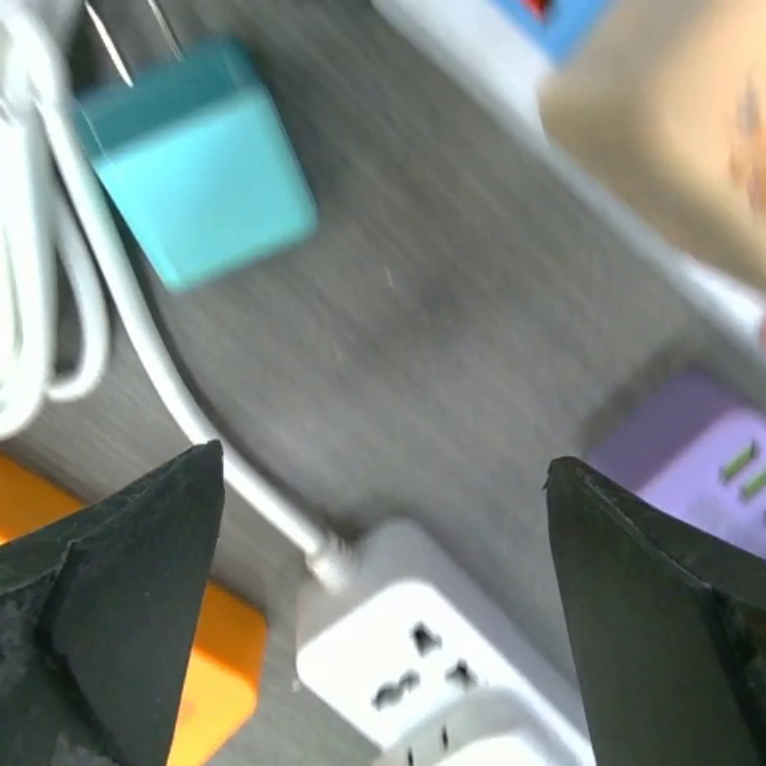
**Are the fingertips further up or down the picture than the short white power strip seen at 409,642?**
Up.

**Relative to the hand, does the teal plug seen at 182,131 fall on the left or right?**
Left.

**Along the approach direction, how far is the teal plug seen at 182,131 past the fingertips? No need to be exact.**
0.05 m.

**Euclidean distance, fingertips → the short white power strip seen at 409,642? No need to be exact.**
0.08 m.

